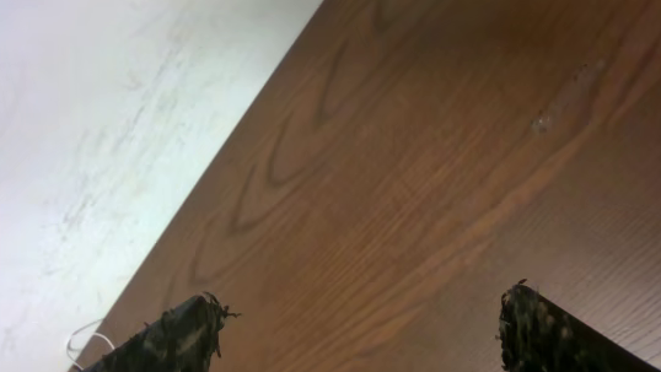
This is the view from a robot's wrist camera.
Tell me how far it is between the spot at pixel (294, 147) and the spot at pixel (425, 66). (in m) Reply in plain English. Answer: Measured in 3D, the distance from the spot at pixel (294, 147) to the spot at pixel (425, 66) is 0.192 m.
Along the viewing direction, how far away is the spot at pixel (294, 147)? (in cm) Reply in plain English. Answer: Seen from the camera, the spot at pixel (294, 147) lies at a depth of 52.0 cm.
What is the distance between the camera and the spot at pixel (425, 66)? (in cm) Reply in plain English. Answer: The camera is separated from the spot at pixel (425, 66) by 43.3 cm.
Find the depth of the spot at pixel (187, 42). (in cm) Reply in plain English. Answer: The distance between the lens and the spot at pixel (187, 42) is 44.4 cm.
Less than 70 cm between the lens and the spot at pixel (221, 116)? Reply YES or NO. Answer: YES.
